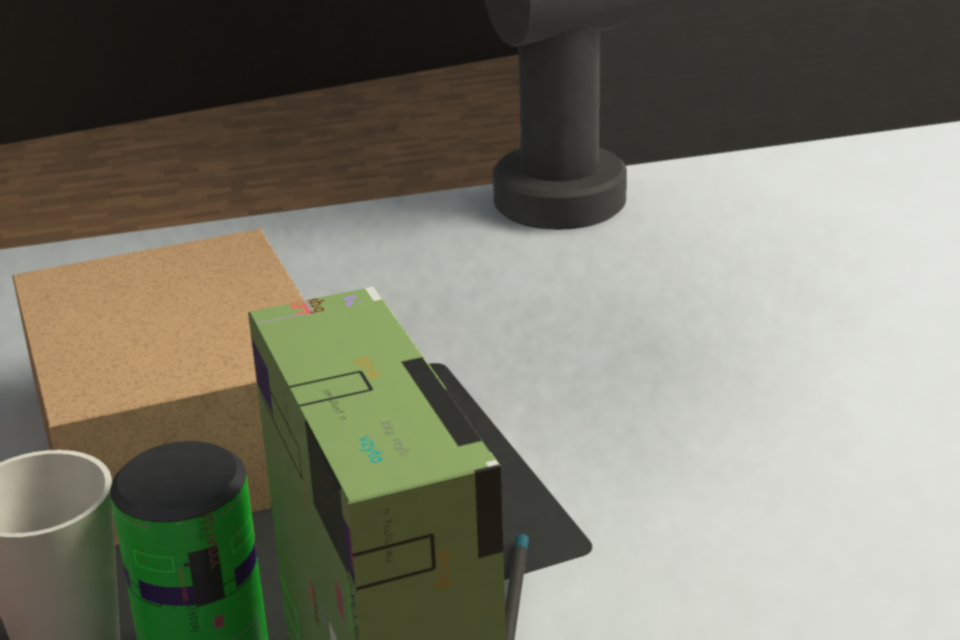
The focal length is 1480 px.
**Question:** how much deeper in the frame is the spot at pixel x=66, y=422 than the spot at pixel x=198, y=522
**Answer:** About 12.6 cm

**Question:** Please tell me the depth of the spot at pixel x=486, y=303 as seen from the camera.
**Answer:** About 113.1 cm

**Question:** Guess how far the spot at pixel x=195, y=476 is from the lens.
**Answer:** About 72.5 cm

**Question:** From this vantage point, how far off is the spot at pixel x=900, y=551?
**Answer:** About 85.2 cm

